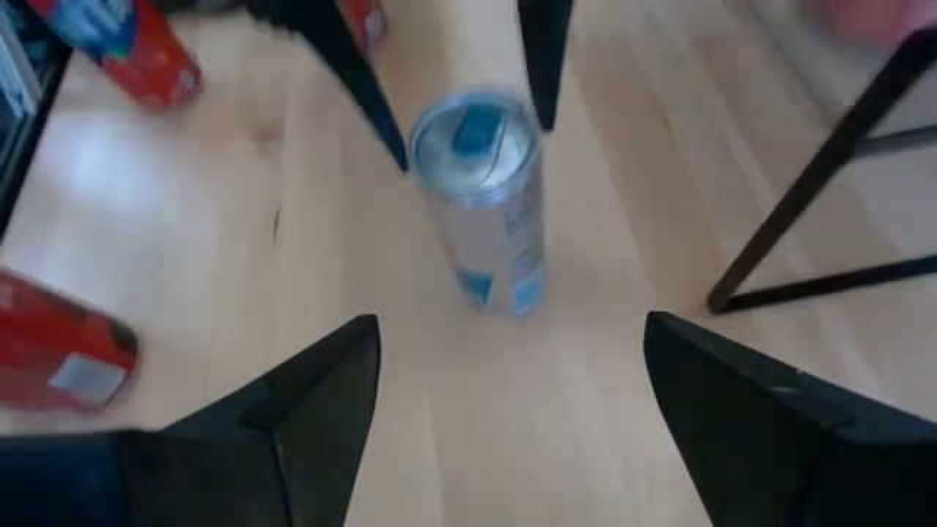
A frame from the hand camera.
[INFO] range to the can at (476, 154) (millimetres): 177
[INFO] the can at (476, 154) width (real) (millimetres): 47
